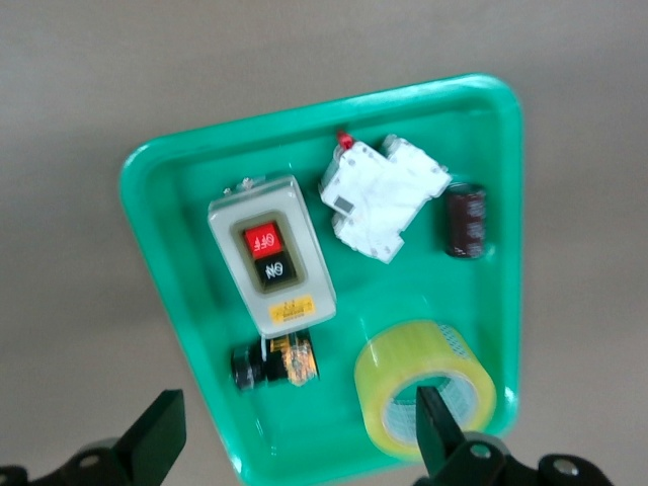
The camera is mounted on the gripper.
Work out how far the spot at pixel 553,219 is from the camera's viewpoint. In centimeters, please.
Looks like 31.9 centimeters.
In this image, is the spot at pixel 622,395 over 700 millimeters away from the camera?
No.
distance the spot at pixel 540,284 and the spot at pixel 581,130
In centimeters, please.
Around 13.1 centimeters.
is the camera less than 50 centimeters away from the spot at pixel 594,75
Yes.
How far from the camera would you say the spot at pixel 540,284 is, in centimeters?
Approximately 34.3 centimeters.
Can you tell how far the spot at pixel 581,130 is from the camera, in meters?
Around 0.292 meters.
